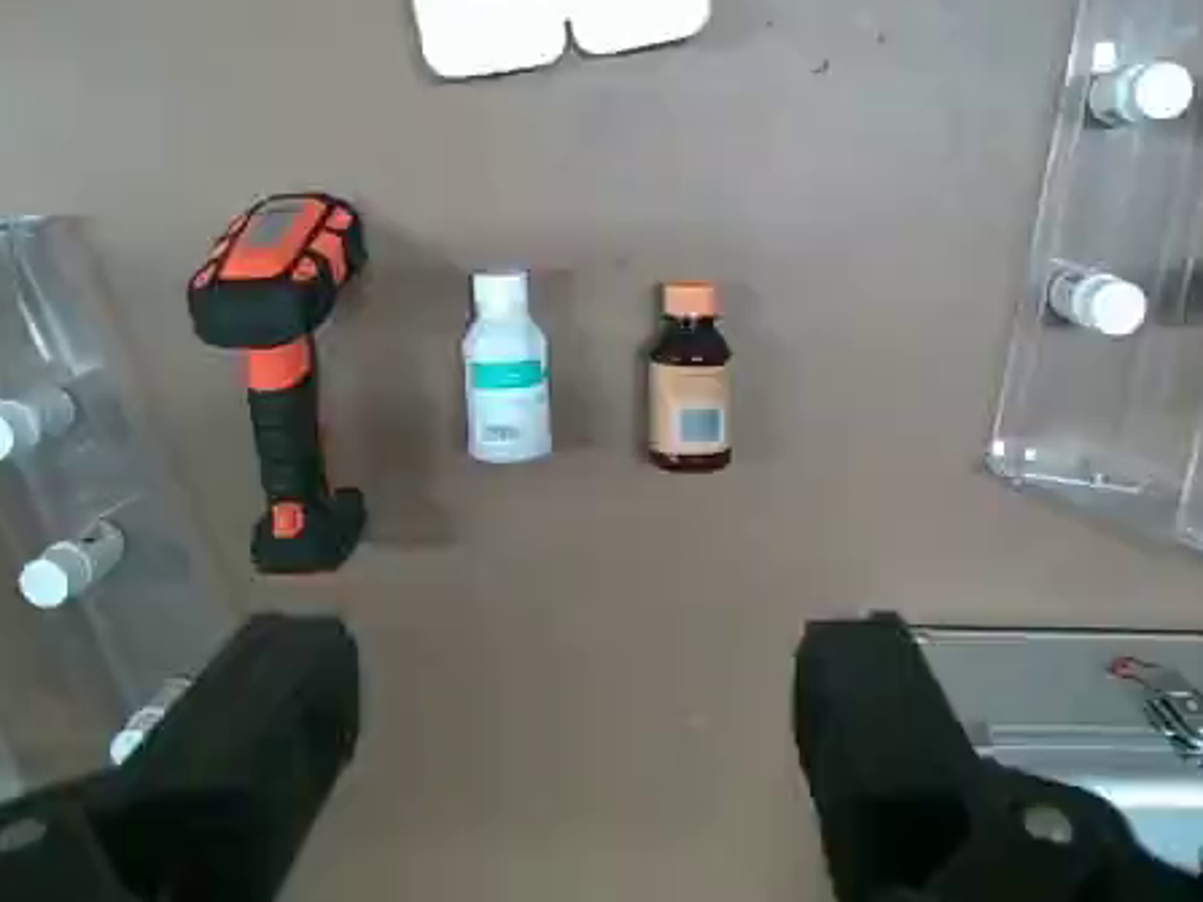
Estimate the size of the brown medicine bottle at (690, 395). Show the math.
Real span ≈ 9.8 cm
Edge pixels: (690, 284), (690, 469)
Span in pixels = 469 − 284 = 185 px
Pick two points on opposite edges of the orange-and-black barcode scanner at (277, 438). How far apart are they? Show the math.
Real span ≈ 19.5 cm
Edge pixels: (277, 197), (277, 572)
Span in pixels = 572 − 197 = 375 px
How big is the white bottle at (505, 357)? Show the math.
Real span ≈ 9.9 cm
Edge pixels: (502, 272), (509, 460)
Span in pixels = √((509 − 502)² + (460 − 272)²) = 188 px
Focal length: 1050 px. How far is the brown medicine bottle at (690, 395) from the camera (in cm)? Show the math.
Depth = focal length × real span / span in pixels = 1050 × 9.8 / 185 = 55.6 cm
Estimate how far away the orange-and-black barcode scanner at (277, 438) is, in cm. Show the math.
Depth = focal length × real span / span in pixels = 1050 × 19.5 / 375 = 54.6 cm
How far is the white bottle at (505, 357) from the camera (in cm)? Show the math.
Depth = focal length × real span / span in pixels = 1050 × 9.9 / 188 = 55.3 cm
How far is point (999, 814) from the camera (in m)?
0.093
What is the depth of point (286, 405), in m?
0.518
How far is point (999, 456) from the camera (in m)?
0.588
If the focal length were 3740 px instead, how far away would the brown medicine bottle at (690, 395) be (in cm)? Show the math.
Depth = focal length × real span / span in pixels = 3740 × 9.8 / 185 = 198.1 cm
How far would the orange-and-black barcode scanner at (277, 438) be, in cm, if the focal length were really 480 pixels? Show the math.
Depth = focal length × real span / span in pixels = 480 × 19.5 / 375 = 25.0 cm
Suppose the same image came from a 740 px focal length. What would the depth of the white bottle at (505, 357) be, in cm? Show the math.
Depth = focal length × real span / span in pixels = 740 × 9.9 / 188 = 39.0 cm
